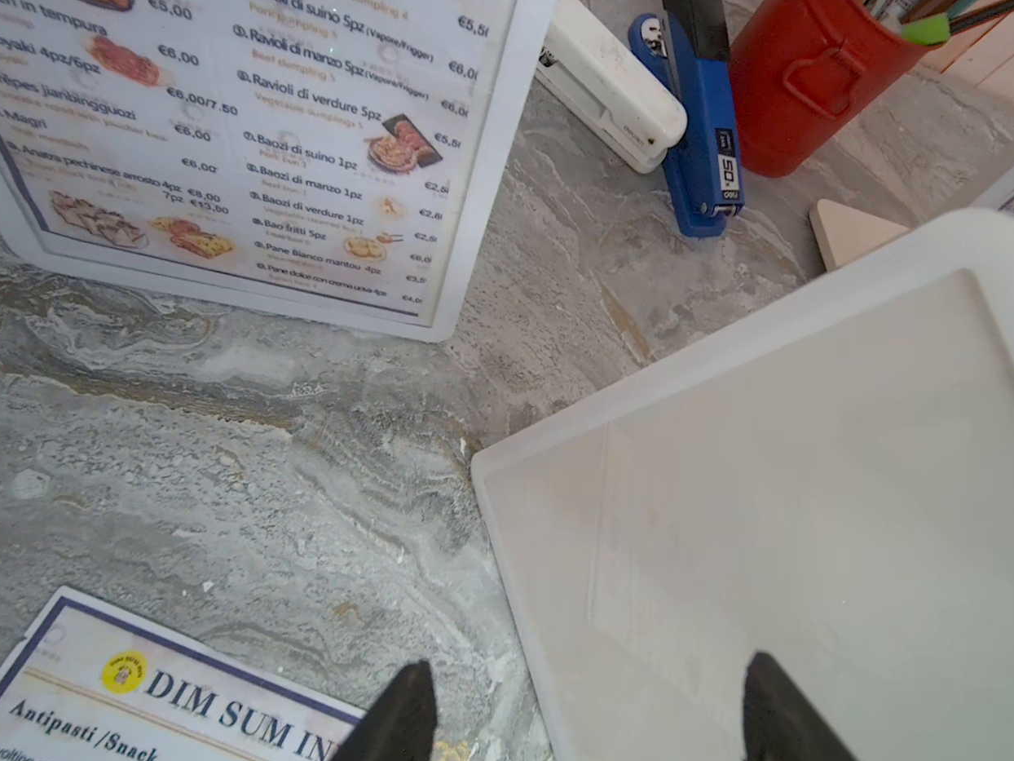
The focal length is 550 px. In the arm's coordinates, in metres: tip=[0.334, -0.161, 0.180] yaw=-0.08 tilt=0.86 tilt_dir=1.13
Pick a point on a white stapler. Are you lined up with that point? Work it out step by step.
White stapler: at (593, 74)
Where the gripper would land if it went straight down: (445, 610)
Offset right in the image ≈ 0.056 m
Offset up in the image ≈ 0.261 m
Image right, in the arm's axes = (cos(yaw), sin(yaw)) = (cos(-0.08), sin(-0.08)) = (0.997, -0.080)
Image up, in the arm's axes = (-sin(yaw), cos(yaw)) = (0.080, 0.997)
Move = offset right × image right + offset up × image up = 0.056 × (0.997, -0.080) + 0.261 × (0.080, 0.997) = (0.077, 0.256) m
Target = tip + move = (0.334, -0.161) + (0.077, 0.256) = (0.411, 0.095) m
Distance to move = √(0.077² + 0.256²) = 0.267 m
Lined up (within 0.02 m)? 0.267 ≥ 0.02, so no
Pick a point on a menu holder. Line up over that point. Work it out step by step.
Menu holder: at (218, 67)
Where the gripper would land if it went straight down: (445, 610)
Offset right in the image ≈ -0.091 m
Offset up in the image ≈ 0.145 m
Image right, in the arm's axes = (cos(yaw), sin(yaw)) = (cos(-0.08), sin(-0.08)) = (0.997, -0.080)
Image up, in the arm's axes = (-sin(yaw), cos(yaw)) = (0.080, 0.997)
Move = offset right × image right + offset up × image up = -0.091 × (0.997, -0.080) + 0.145 × (0.080, 0.997) = (-0.079, 0.152) m
Target = tip + move = (0.334, -0.161) + (-0.079, 0.152) = (0.255, -0.009) m
Distance to move = √((-0.079)² + 0.152²) = 0.171 m
Lined up before moving (within 0.02 m)? 0.171 ≥ 0.02, so no
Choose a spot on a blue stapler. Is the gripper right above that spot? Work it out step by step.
Blue stapler: at (680, 43)
Where the gripper would land if it went straight down: (445, 610)
Offset right in the image ≈ 0.110 m
Offset up in the image ≈ 0.296 m
Image right, in the arm's axes = (cos(yaw), sin(yaw)) = (cos(-0.08), sin(-0.08)) = (0.997, -0.080)
Image up, in the arm's axes = (-sin(yaw), cos(yaw)) = (0.080, 0.997)
Move = offset right × image right + offset up × image up = 0.110 × (0.997, -0.080) + 0.296 × (0.080, 0.997) = (0.133, 0.286) m
Target = tip + move = (0.334, -0.161) + (0.133, 0.286) = (0.467, 0.125) m
Distance to move = √(0.133² + 0.286²) = 0.315 m
Lined up (within 0.02 m)? 0.315 ≥ 0.02, so no
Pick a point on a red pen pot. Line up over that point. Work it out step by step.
Red pen pot: at (816, 57)
Where the gripper would land if it went straight down: (445, 610)
Offset right in the image ≈ 0.167 m
Offset up in the image ≈ 0.264 m
Image right, in the arm's axes = (cos(yaw), sin(yaw)) = (cos(-0.08), sin(-0.08)) = (0.997, -0.080)
Image up, in the arm's axes = (-sin(yaw), cos(yaw)) = (0.080, 0.997)
Move = offset right × image right + offset up × image up = 0.167 × (0.997, -0.080) + 0.264 × (0.080, 0.997) = (0.188, 0.250) m
Target = tip + move = (0.334, -0.161) + (0.188, 0.250) = (0.522, 0.089) m
Distance to move = √(0.188² + 0.250²) = 0.313 m
Lined up before moving (within 0.02 m)? 0.313 ≥ 0.02, so no
